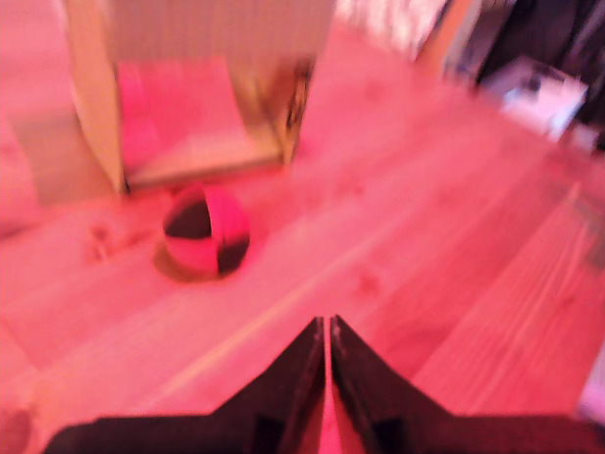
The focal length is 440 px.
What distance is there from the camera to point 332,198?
0.381 metres

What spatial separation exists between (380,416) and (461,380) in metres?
0.230

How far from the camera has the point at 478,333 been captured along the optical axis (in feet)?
1.004

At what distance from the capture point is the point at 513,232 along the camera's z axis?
15.69 inches

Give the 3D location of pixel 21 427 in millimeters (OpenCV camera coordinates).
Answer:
(-133, 95, 210)

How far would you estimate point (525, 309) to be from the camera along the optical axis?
333 millimetres

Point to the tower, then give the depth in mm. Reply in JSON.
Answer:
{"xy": [198, 31], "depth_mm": 265}

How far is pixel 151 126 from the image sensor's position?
0.377 metres

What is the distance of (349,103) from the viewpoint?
51.0cm

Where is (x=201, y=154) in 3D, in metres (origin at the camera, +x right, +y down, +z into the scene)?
(-0.083, -0.060, 0.368)

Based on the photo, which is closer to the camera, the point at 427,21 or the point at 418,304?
the point at 418,304

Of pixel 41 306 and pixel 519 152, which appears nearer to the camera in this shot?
pixel 41 306

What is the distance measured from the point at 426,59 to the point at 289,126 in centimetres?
38.7

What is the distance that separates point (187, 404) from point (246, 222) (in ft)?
0.388

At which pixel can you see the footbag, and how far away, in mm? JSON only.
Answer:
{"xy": [207, 229], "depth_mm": 278}

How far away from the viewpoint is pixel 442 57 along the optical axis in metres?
0.703

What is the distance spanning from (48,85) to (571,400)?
0.492 meters

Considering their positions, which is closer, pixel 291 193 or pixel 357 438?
pixel 357 438

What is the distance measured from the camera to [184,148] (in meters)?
0.366
